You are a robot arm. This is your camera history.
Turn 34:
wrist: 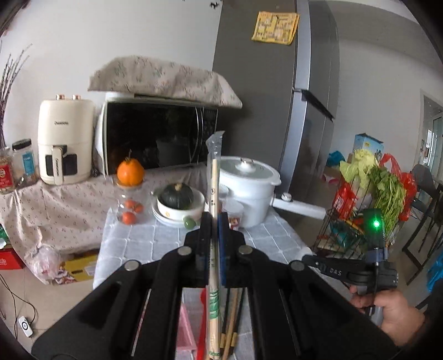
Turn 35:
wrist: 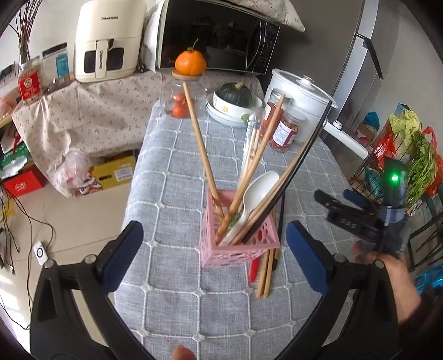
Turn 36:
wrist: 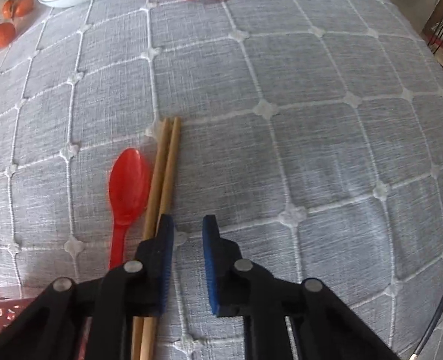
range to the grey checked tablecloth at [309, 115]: 14.4 centimetres
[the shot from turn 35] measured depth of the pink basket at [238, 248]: 15.2 centimetres
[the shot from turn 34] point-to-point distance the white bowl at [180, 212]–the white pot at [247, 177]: 20.8 centimetres
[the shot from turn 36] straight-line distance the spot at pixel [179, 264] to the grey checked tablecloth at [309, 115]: 12.5 centimetres
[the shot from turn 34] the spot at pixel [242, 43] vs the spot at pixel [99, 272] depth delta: 42.9 centimetres
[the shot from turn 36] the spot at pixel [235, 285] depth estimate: 7.7 centimetres
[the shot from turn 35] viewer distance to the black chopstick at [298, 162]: 16.3 centimetres
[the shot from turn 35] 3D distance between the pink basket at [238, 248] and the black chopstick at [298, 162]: 10.8 centimetres
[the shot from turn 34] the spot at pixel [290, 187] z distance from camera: 69.0 centimetres
